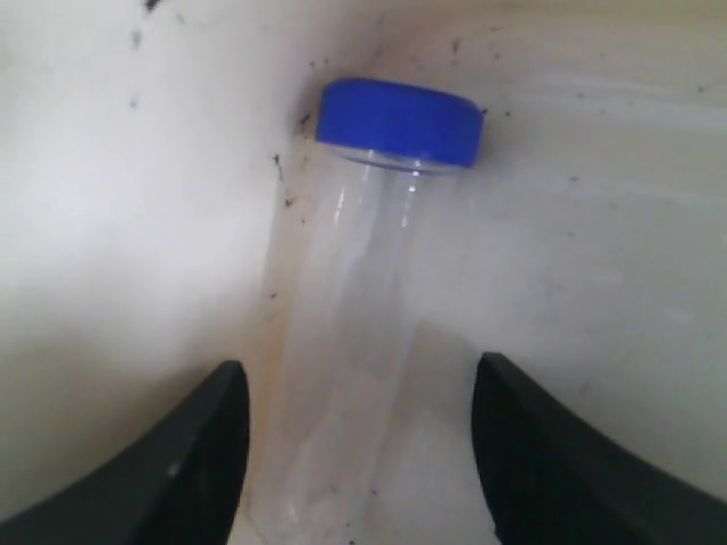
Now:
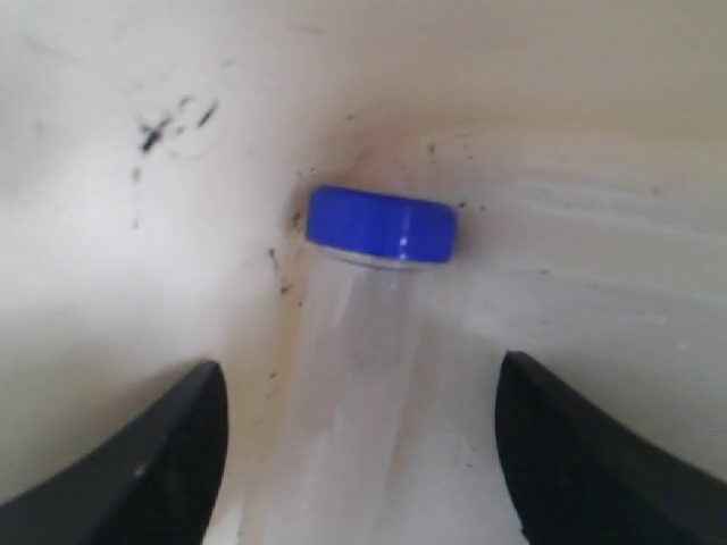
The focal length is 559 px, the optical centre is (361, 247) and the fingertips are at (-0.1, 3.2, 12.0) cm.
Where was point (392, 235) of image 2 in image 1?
[412, 132]
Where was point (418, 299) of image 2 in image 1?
[433, 210]
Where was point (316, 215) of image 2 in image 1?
[329, 110]
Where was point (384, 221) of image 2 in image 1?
[404, 115]
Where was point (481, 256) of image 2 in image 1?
[504, 166]
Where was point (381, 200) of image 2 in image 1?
[402, 90]
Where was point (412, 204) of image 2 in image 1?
[436, 97]
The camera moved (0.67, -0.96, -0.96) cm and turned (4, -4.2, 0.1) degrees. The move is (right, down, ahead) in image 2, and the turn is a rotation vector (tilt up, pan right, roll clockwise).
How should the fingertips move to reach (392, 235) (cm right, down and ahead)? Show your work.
Same point in image 1: (412, 132)
Lens distortion: small
Without the rotation = (412, 132) rotated by (-4, 4.2, -0.1) degrees = (453, 171)
Parallax in y = 171 - 235 = -64 px
Pixels from centre = 171 - 247 = -76 px
Depth = (focal length · move down - pixels from centre · move ahead) / parallax = (559 · (-0.96) - (-76) · (-0.96)) / (-64) = (-536.64 - 72.96) / (-64) = -609.6 / (-64) = 9.5 cm
Right of the camera = (x - centre x) · depth / focal length = (392 - 361) · 9.5 / 559 = 0.5 cm
Down from the camera = (y - centre y) · depth / focal length = (235 - 247) · 9.5 / 559 = -0.2 cm
Offset = (right, down, depth) - fingertips = (0.5, -0.2, 9.5) - (-0.1, 3.2, 12.0) = (0.6, -3.4, -2.5) cm
Would closing now pinch that exact spot? no
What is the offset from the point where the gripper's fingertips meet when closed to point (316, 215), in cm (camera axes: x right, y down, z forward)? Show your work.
Same point in image 1: (329, 110)
Lens distortion: small
Without the rotation = (329, 110) rotated by (-4, 4.2, -0.1) degrees = (370, 151)
Parallax in y = 151 - 215 = -64 px
Pixels from centre = 151 - 247 = -96 px
Depth = (focal length · move down - pixels from centre · move ahead) / parallax = (559 · (-0.96) - (-96) · (-0.96)) / (-64) = (-536.64 - 92.16) / (-64) = -628.8 / (-64) = 9.8 cm
Right of the camera = (x - centre x) · depth / focal length = (316 - 361) · 9.8 / 559 = -0.8 cm
Down from the camera = (y - centre y) · depth / focal length = (215 - 247) · 9.8 / 559 = -0.6 cm
Offset = (right, down, depth) - fingertips = (-0.8, -0.6, 9.8) - (-0.1, 3.2, 12.0) = (-0.7, -3.8, -2.2) cm
Would closing now pinch that exact spot? no
